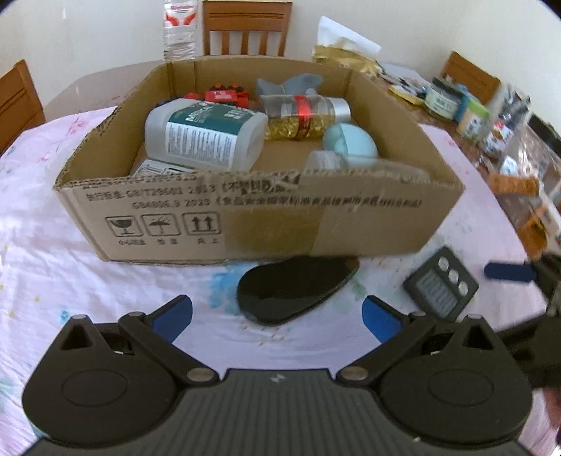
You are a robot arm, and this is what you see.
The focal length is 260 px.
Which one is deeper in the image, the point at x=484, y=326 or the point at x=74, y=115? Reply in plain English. The point at x=74, y=115, it's more distant.
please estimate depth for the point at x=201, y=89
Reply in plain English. 29.0 centimeters, roughly.
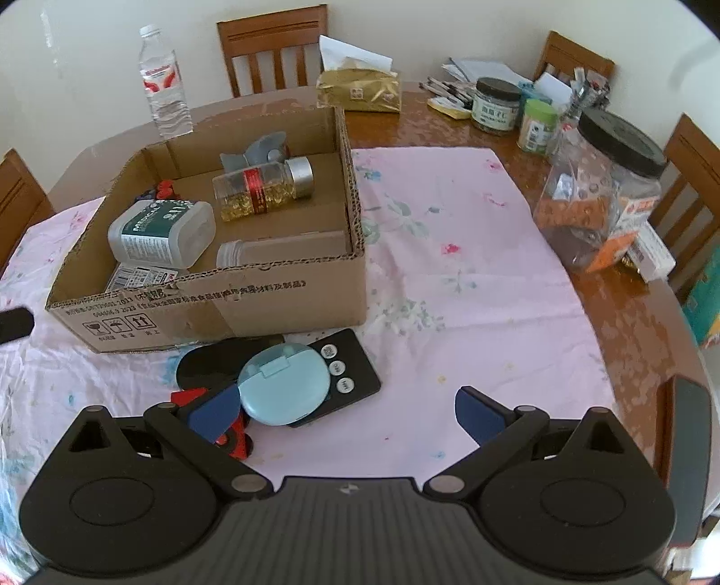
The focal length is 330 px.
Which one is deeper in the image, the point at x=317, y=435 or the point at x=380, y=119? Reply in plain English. The point at x=380, y=119, it's more distant.
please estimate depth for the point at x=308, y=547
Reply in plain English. 4.0 centimeters, roughly.
